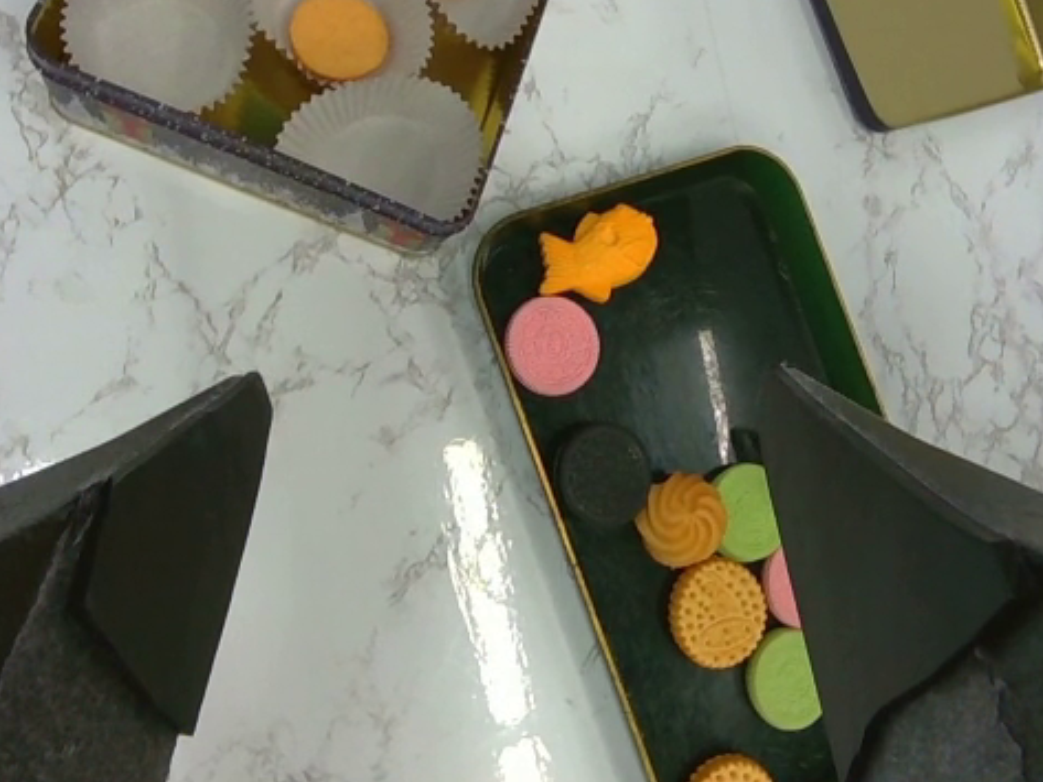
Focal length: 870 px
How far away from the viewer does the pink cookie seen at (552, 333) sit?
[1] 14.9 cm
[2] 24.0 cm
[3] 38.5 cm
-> 3
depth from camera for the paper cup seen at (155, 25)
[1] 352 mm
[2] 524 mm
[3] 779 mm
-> 1
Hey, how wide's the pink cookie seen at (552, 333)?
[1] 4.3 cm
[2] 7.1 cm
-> 1
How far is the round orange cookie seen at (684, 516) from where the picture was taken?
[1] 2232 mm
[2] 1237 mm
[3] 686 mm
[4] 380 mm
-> 4
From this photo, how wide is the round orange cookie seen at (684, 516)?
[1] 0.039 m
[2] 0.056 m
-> 1
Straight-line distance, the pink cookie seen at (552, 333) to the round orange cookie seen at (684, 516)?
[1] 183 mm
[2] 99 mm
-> 2
